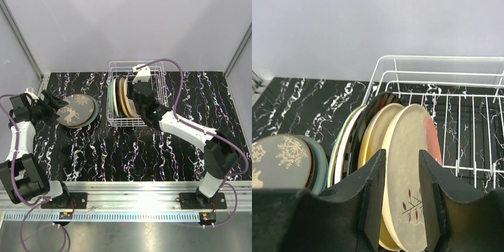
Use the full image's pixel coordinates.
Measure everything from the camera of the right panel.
- the pale green plate @ (334, 158) approach depth from the gripper tips: 0.04 meters
- nearer to end effector the cream plate @ (377, 129) vs the pink-tinted plate @ (410, 142): The cream plate
- the pale green plate @ (334, 158) lateral offset from the gripper axis: 0.08 meters to the left
- fingertip plane to the dark plate @ (377, 102): 0.12 meters
